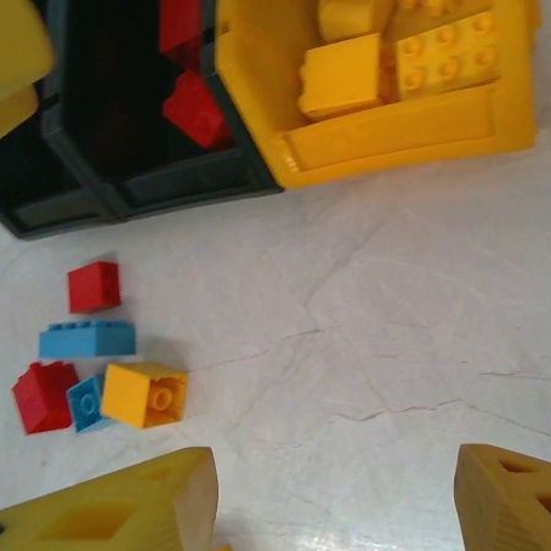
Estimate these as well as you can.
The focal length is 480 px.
<question>From the gripper's fingertips, is the blue lego seen at (94,339) at most 40 centimetres away in a straight line?
[A] Yes [B] No</question>
<answer>A</answer>
<question>Direction check: does moving the blue lego seen at (94,339) to the yellow bin seen at (266,37) mean going left or right in the image?
[A] right [B] left</question>
<answer>A</answer>
<question>In relation to the yellow brick seen at (145,393), is the yellow bin seen at (266,37) right or left in the image?
[A] right [B] left</question>
<answer>A</answer>
<question>Ignoring horizontal offset, is the yellow brick seen at (145,393) down or up from the yellow bin seen at (266,37) in the frame?
[A] up [B] down</question>
<answer>B</answer>
